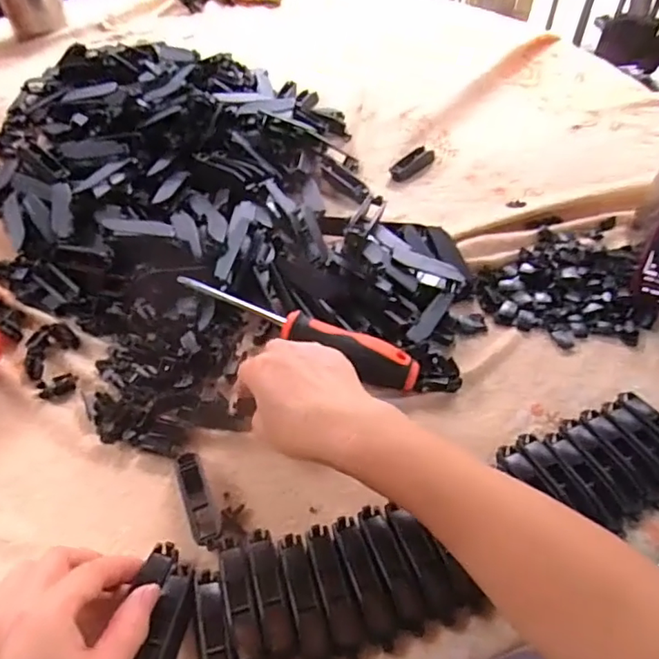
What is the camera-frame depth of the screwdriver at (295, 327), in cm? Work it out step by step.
Opposite edges: (178, 282), (420, 367)
Physical size across the view ≈ 20.1 cm
Size in pixels = sqrt((420 - 178)^2 + (367 - 282)^2) = 256 px
Focal length ≈ 530 px
Depth = focal length * physical size / size in pixels = 530 * 20.1 / 256 = 41.6 cm
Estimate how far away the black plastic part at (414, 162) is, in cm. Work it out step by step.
Opposite edges: (392, 179), (433, 150)
Physical size across the view ≈ 5.8 cm
Size in pixels = sqrt((433 - 392)^2 + (179 - 150)^2) = 50 px
Depth = focal length * physical size / size in pixels = 530 * 5.8 / 50 = 61.5 cm
